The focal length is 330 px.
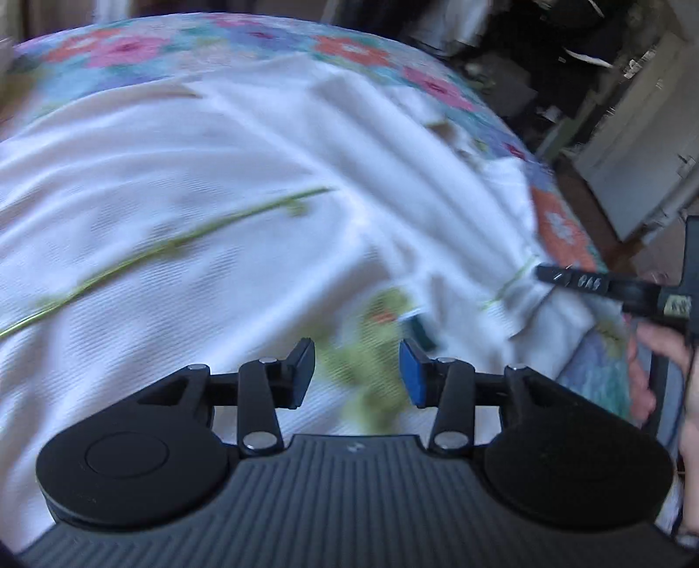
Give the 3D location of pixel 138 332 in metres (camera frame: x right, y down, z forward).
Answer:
(-0.127, 0.036, 0.161)

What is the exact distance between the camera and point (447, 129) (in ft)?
1.265

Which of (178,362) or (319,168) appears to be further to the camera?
(319,168)

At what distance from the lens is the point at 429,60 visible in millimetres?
670

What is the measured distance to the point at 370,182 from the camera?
28.9 centimetres

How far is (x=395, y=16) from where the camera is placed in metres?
0.842

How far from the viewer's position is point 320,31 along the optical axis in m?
0.575

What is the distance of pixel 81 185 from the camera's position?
0.612 ft

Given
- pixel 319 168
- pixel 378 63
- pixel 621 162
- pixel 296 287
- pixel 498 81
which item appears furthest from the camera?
pixel 621 162

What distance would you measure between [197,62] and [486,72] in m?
1.321

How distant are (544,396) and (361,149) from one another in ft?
0.877

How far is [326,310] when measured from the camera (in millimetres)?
212

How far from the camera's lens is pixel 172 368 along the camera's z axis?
0.160m

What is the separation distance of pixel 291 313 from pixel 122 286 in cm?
11.3

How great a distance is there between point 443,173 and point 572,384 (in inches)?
10.06

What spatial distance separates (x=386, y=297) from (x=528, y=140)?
76.29 inches

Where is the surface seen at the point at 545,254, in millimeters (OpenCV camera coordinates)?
(205, -19, 308)

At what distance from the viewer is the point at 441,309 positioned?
0.240 m

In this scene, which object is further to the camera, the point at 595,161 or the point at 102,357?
the point at 595,161

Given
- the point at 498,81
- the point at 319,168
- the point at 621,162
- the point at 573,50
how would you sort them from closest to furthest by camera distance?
1. the point at 319,168
2. the point at 573,50
3. the point at 498,81
4. the point at 621,162

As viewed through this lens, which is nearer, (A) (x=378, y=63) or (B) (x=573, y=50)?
(A) (x=378, y=63)

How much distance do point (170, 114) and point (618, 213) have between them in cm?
309.6

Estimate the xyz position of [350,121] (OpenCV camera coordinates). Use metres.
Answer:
(-0.004, -0.150, 0.302)
